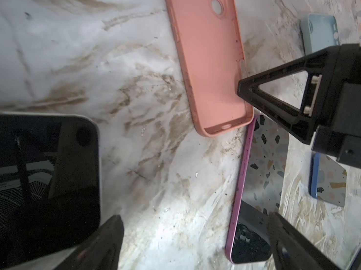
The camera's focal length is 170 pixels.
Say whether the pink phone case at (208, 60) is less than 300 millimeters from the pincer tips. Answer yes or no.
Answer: Yes.
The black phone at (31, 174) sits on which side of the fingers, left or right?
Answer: For the black phone at (31, 174), it's left.
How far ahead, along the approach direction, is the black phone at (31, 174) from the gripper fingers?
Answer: About 0.6 centimeters, forward only.
